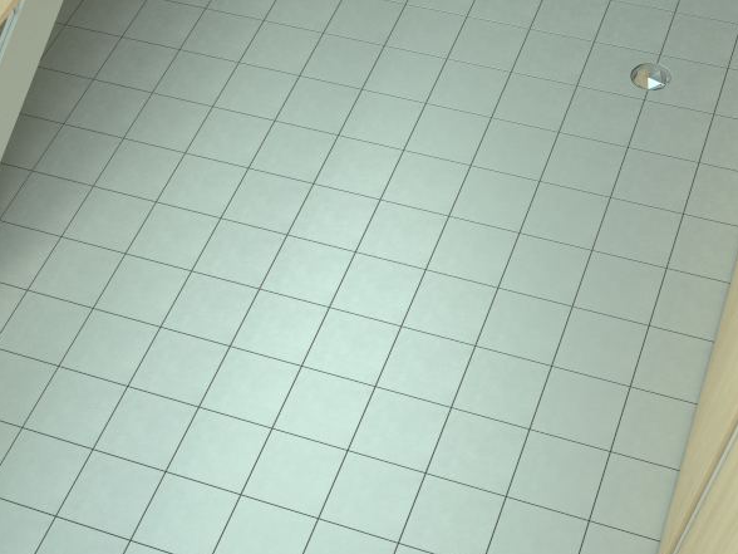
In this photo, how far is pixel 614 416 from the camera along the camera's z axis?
4.24 m

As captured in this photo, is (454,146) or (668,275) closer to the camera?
(668,275)

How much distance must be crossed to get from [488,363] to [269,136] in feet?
5.40

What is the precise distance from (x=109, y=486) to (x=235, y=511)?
20.3 inches

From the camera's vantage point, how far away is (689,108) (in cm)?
535

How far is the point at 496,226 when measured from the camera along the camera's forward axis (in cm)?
491

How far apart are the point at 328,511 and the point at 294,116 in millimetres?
2158

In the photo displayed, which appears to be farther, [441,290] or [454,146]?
[454,146]

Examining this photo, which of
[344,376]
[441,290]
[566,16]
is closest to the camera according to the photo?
[344,376]

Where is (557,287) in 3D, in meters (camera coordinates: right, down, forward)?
(0.80, 0.05, 4.68)

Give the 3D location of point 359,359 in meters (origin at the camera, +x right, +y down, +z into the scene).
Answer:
(-0.04, 0.34, 4.46)

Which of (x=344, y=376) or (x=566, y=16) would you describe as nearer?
(x=344, y=376)

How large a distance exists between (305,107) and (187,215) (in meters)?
0.84

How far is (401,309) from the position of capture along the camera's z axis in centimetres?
462

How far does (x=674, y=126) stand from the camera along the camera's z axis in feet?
17.3

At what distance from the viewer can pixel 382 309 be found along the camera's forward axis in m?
4.63

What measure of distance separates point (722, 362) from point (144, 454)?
7.17ft

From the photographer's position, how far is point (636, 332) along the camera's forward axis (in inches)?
177

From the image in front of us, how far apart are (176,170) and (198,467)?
1629 millimetres

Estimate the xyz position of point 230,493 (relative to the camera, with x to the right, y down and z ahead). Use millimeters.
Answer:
(-536, 819, 4051)

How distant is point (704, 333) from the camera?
4491 millimetres

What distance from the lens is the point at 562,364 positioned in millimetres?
4408

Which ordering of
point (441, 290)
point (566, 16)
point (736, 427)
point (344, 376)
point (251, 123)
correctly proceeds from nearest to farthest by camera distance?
1. point (736, 427)
2. point (344, 376)
3. point (441, 290)
4. point (251, 123)
5. point (566, 16)
